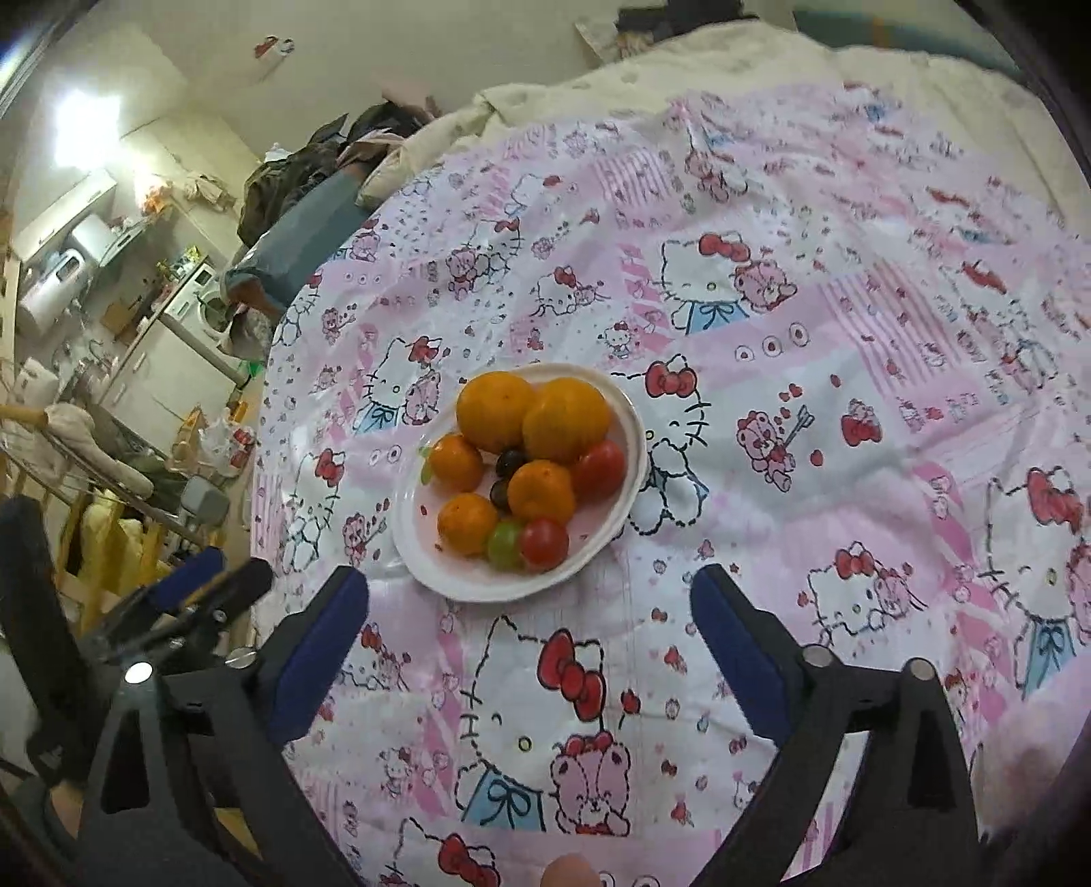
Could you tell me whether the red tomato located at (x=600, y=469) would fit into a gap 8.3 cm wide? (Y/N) Y.
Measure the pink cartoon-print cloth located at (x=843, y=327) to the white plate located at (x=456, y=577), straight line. 31.9 cm.
